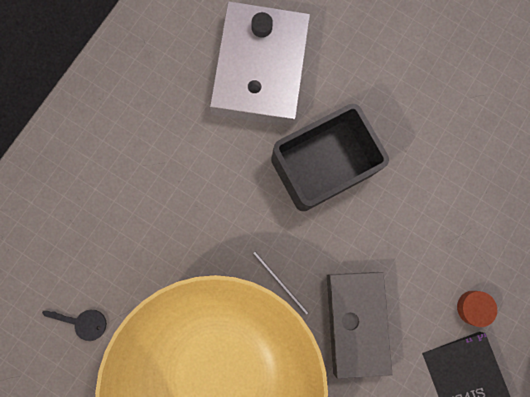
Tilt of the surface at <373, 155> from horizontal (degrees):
90°
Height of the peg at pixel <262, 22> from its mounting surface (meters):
0.01 meters
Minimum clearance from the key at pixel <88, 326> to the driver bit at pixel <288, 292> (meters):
0.14 meters
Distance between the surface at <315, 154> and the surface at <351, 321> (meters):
0.16 meters
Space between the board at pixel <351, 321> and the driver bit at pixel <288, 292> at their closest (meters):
0.02 meters
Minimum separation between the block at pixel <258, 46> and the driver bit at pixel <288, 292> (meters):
0.12 meters
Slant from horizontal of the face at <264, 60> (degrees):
0°
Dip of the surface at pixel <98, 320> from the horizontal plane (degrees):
0°
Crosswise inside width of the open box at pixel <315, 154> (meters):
0.05 meters
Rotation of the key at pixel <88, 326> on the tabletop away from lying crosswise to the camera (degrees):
1°
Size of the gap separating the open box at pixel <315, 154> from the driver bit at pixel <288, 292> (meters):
0.06 meters
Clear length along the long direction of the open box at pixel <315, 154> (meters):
0.08 meters
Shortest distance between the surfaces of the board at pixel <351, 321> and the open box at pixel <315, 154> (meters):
0.06 meters
